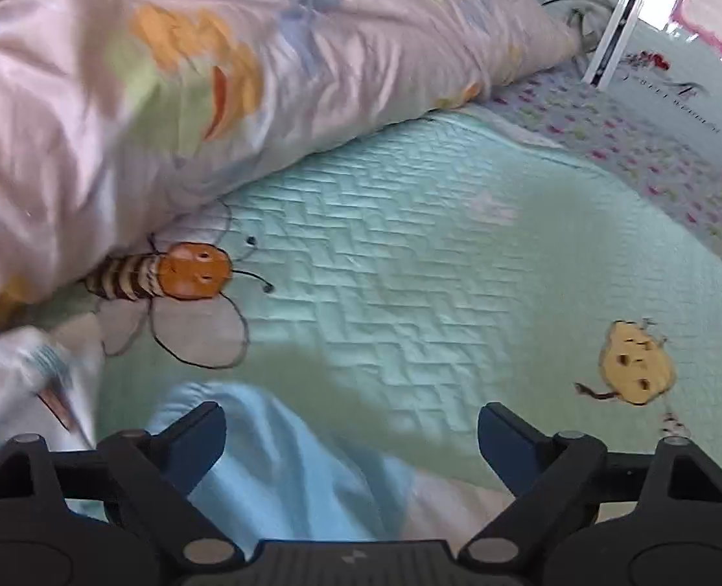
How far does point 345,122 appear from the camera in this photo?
0.344 meters

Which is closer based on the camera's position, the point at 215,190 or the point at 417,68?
the point at 215,190

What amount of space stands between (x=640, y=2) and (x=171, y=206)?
2166 millimetres

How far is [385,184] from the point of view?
1.334 feet

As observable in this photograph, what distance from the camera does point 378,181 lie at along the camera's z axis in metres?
0.409

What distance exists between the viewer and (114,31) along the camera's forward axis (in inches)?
7.50

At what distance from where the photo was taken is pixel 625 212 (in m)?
0.525

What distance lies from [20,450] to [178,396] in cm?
14.4

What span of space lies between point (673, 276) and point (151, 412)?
51.0 cm

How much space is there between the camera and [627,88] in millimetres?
1750

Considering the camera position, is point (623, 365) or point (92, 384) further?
point (623, 365)

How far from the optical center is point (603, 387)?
0.303m

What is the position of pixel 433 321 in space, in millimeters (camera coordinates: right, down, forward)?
(46, 18, 302)

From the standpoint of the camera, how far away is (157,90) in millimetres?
205

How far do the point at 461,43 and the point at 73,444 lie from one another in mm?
526

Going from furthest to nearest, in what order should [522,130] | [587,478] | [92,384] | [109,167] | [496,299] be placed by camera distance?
[522,130], [496,299], [109,167], [92,384], [587,478]

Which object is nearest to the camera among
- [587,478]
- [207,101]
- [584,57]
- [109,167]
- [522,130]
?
[587,478]

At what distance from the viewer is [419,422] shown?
24.6 centimetres

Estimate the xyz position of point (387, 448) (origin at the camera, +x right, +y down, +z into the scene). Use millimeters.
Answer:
(13, 76, 231)

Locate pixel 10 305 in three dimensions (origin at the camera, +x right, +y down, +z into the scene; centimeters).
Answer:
(-16.1, 0.6, 18.1)

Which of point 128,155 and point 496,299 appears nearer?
point 128,155

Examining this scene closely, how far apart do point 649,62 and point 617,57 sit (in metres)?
0.147

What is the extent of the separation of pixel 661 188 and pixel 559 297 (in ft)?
1.709
